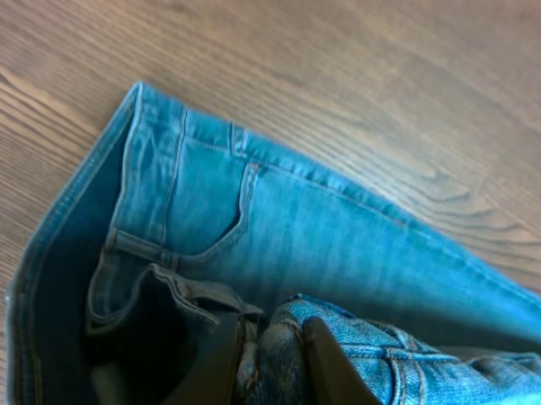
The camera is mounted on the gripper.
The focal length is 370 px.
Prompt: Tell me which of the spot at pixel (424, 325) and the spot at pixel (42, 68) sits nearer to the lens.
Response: The spot at pixel (42, 68)

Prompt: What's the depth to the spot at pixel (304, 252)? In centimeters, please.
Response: Roughly 31.8 centimetres

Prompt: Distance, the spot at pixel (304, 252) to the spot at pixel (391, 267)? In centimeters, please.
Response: Roughly 8.1 centimetres

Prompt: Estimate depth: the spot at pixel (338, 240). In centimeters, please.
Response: Roughly 32.2 centimetres

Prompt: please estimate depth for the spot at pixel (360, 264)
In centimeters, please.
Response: Roughly 32.5 centimetres

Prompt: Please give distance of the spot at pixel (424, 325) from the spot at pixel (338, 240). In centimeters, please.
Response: Roughly 11.4 centimetres

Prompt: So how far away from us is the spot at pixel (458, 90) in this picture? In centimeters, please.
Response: Roughly 33.8 centimetres

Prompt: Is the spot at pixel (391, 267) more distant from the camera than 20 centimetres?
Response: Yes

